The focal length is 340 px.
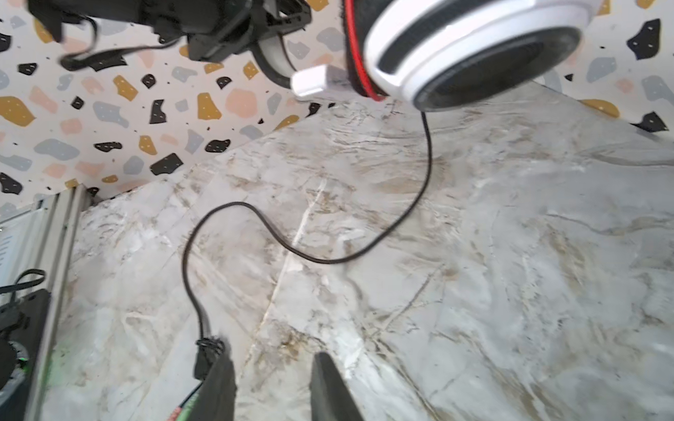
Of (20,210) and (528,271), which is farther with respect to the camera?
(20,210)

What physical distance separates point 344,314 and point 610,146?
362 millimetres

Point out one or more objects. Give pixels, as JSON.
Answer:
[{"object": "black cable", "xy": [183, 259]}]

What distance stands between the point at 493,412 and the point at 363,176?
26.5 centimetres

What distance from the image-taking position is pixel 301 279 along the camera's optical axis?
375mm

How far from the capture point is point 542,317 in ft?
1.093

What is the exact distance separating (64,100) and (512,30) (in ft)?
1.917

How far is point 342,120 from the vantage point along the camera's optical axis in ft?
1.843

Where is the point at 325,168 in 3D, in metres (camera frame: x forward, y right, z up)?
(0.487, -0.019, 0.056)

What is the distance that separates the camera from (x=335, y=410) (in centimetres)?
7.7

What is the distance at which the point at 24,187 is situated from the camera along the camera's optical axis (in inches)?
19.49

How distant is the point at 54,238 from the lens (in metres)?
0.453

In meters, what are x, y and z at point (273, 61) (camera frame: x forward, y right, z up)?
(0.258, -0.050, 0.110)

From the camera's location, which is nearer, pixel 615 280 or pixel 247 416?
pixel 247 416

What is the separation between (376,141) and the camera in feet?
1.683

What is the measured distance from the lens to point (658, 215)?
0.391 m

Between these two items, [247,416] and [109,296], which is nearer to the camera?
[247,416]

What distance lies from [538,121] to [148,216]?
1.798ft
